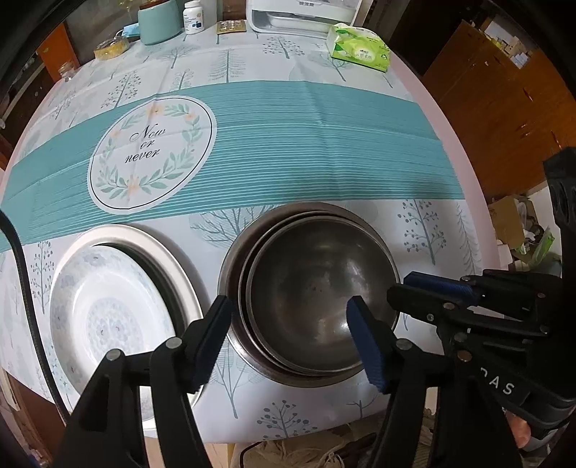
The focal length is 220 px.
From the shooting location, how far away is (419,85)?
372 millimetres

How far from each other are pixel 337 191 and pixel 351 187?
2.0 centimetres

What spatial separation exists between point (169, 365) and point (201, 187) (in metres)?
0.203

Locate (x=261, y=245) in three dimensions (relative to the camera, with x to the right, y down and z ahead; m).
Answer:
(-0.017, 0.001, 0.154)

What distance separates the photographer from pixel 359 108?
0.297m

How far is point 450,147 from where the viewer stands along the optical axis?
31.7 centimetres

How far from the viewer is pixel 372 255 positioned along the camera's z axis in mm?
156

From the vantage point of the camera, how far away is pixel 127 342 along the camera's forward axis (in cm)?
16.1

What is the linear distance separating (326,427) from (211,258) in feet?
0.733

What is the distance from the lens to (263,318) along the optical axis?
14.1 centimetres

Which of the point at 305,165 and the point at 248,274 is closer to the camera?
the point at 248,274

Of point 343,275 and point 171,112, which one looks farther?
point 171,112

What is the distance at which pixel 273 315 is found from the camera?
0.145 metres

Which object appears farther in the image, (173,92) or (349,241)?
(173,92)

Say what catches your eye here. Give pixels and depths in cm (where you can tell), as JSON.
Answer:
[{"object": "white pill bottle", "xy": [193, 16]}, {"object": "green tissue pack", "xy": [360, 47]}, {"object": "larger white-rimmed plate", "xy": [158, 252], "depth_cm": 18.6}, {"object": "nested steel bowls", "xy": [317, 298], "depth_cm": 15.5}, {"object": "teal jar", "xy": [158, 19]}, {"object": "white floral plate", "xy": [104, 317], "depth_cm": 16.2}]

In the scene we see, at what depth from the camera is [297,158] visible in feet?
0.827

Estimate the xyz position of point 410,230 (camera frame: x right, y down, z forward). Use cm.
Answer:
(15.8, -1.7, 25.0)

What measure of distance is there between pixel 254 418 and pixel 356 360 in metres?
0.132
